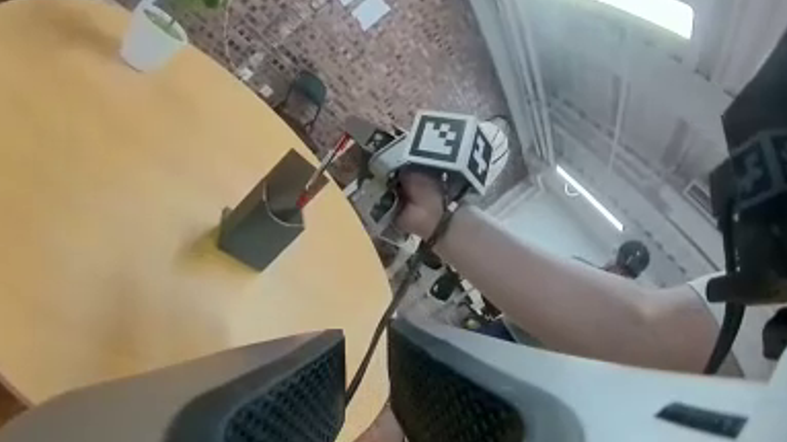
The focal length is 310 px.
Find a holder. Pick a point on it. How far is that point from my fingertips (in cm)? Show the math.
Where the fingertips would meet: pixel (385, 321), depth ≈ 11.0 cm
Holder: pixel (264, 227), depth ≈ 40.9 cm
Ahead = object depth − fingertip depth = 40.9 − 11.0 = 29.9 cm
Right of the fingertips ≈ -14.5 cm
Down from the fingertips ≈ 1.3 cm
Distance = √(ahead² + right² + down²) = √(29.9² + (-14.5)² + 1.3²) = 33.3 cm
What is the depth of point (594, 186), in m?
3.526
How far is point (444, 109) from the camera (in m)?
3.448
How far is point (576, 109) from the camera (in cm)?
312.0
